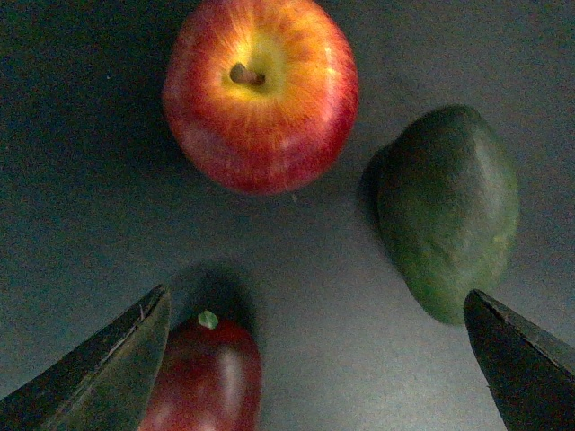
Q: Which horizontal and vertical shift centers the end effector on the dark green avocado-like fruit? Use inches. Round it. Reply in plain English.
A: 2 inches right and 0 inches up to line up with the dark green avocado-like fruit.
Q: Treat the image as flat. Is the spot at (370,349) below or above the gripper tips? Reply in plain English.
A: The spot at (370,349) appears below the gripper tips in the image.
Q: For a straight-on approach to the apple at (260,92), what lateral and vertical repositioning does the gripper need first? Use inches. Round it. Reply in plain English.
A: Roughly 1 inch left and 2 inches up.
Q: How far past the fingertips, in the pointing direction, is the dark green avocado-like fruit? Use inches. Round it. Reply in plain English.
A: Looks like 2 inches.
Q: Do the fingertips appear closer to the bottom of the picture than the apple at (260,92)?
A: Yes.
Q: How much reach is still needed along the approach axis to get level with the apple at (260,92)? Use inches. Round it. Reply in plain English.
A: I'd say 2 inches.
